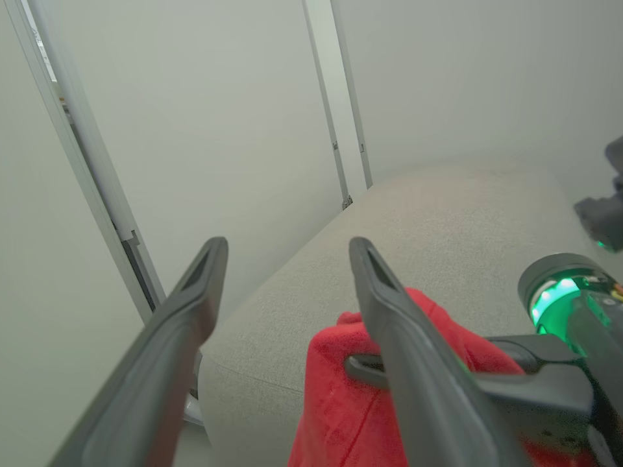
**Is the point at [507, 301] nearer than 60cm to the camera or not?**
yes

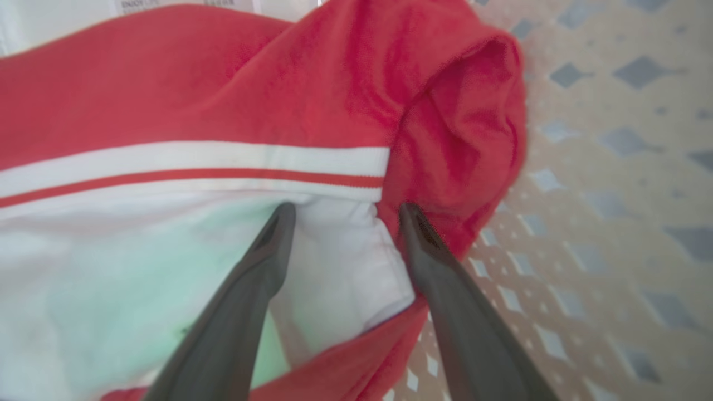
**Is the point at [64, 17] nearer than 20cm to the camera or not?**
yes

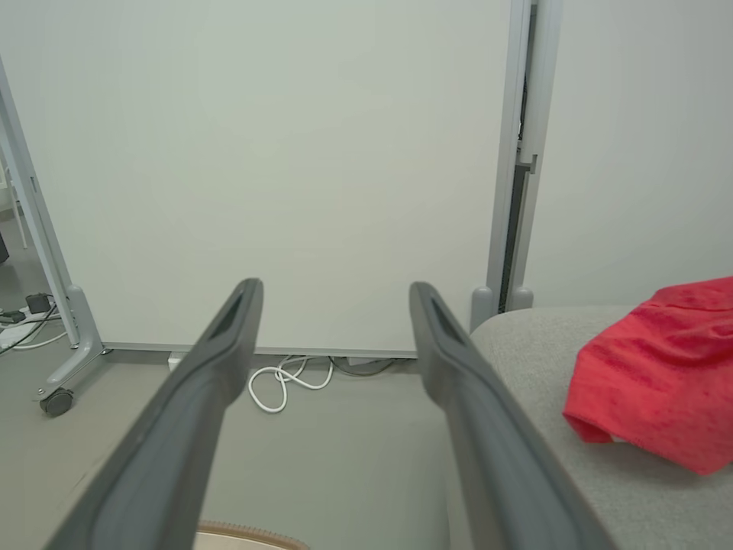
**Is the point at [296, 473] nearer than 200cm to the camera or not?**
yes

